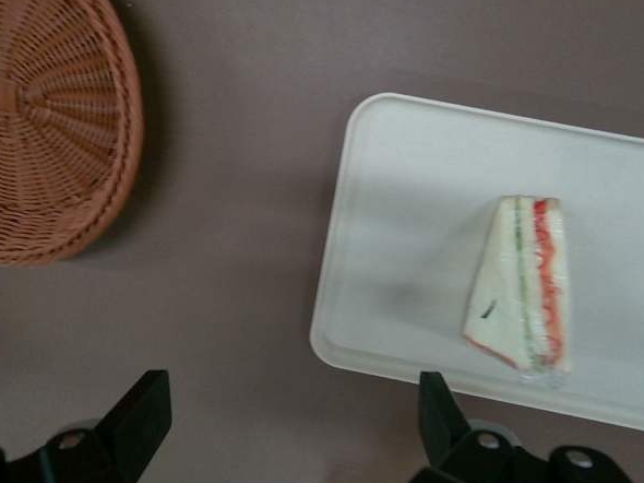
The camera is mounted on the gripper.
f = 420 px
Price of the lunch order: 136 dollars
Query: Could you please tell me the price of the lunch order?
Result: 136 dollars
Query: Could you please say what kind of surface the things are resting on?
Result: A plain grey-brown surface
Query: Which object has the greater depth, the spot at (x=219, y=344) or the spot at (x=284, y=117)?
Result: The spot at (x=219, y=344).
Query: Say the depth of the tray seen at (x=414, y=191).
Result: Around 14.7 inches.
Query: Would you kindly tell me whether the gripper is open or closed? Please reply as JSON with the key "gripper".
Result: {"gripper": "open"}
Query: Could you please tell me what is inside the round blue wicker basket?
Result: The wicker basket is actually reddish-brown rather than blue, and it looks empty.
